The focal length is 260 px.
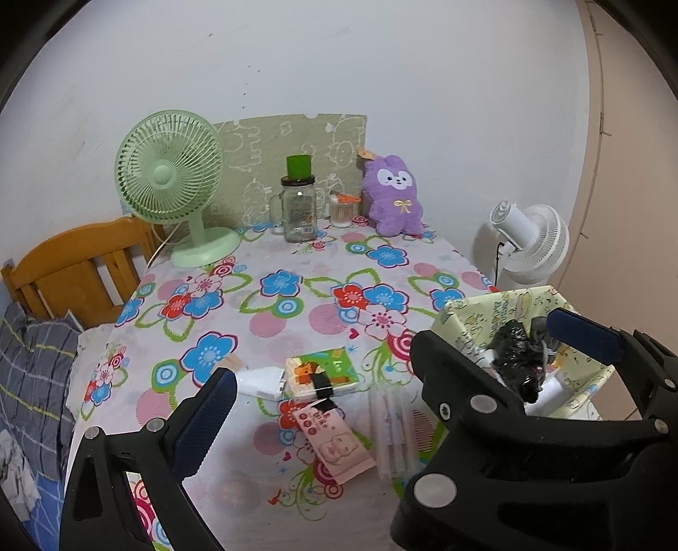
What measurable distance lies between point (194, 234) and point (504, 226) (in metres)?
0.830

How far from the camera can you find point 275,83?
0.445m

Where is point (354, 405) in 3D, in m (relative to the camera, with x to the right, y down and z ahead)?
(0.013, 0.117, 0.262)

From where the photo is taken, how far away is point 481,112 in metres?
0.567

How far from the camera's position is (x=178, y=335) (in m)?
0.332

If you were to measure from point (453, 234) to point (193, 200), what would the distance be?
778mm

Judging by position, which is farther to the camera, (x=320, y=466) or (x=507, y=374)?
(x=507, y=374)

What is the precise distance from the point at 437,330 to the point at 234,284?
346 millimetres

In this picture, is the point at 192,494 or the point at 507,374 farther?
the point at 507,374

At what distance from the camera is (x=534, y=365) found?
0.225 metres

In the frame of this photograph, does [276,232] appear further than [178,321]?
Yes

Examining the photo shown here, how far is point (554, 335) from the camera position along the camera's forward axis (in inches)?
4.78

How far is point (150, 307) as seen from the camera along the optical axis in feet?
1.237

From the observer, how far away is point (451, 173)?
0.684m

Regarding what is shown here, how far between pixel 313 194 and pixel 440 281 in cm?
31.1

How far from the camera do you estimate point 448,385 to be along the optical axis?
7.4 centimetres

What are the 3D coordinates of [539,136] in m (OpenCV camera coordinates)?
(0.743, -0.603, 0.627)
